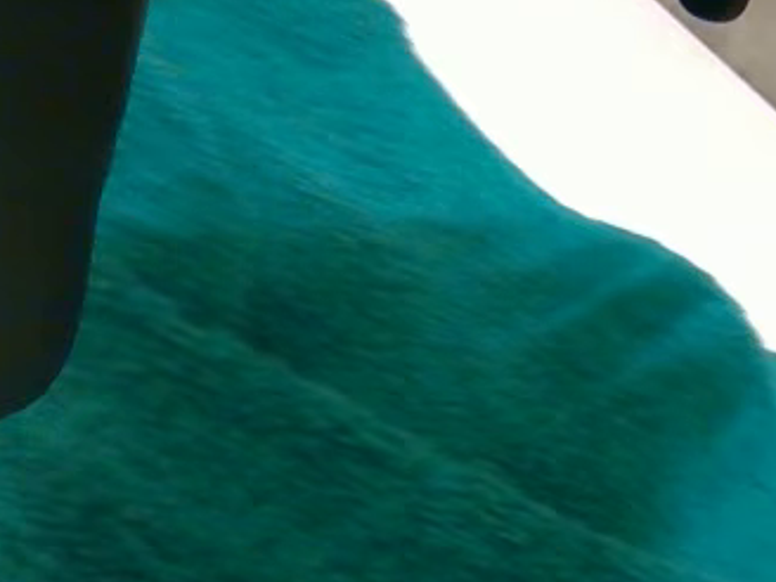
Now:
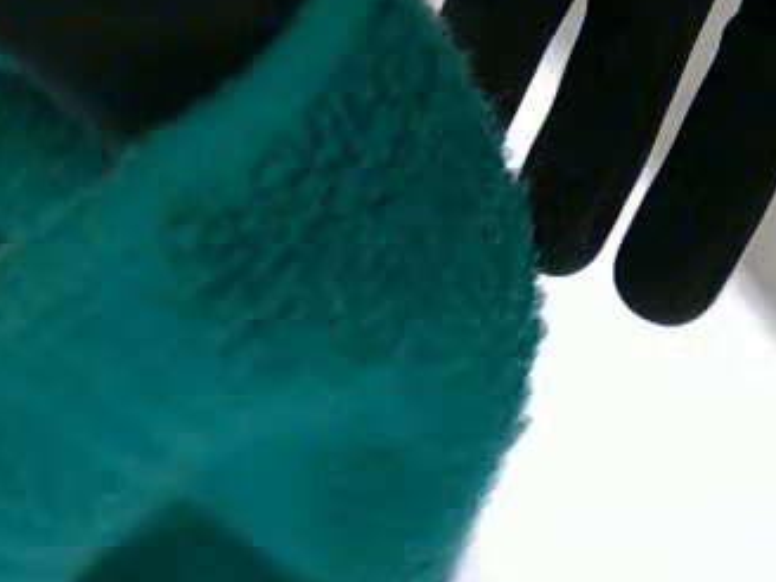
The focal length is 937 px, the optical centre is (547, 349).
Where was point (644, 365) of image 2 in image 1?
[696, 149]
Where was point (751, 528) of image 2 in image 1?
out of view
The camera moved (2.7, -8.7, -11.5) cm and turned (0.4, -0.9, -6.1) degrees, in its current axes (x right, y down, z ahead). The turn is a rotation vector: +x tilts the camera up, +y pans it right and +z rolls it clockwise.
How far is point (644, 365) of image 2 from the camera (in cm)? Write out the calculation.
Same point in image 1: (696, 149)
Lens distortion: small
With the camera's turn undone = (696, 149) rotated by (-0.4, 0.9, 6.1) degrees = (731, 173)
Parallax in y = 173 - 365 = -192 px
Pixels from centre = 173 - 349 = -176 px
Depth = (focal length * move down - pixels from centre * move ahead) / parallax = (937 * (-8.7) - (-176) * (-11.5)) / (-192) = (-8151.9 - 2024) / (-192) = -10175.9 / (-192) = 53.0 cm
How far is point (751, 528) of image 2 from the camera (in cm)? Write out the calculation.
Same point in image 1: out of view, so can't triangulate
Estimated depth ≈ 50.2 cm
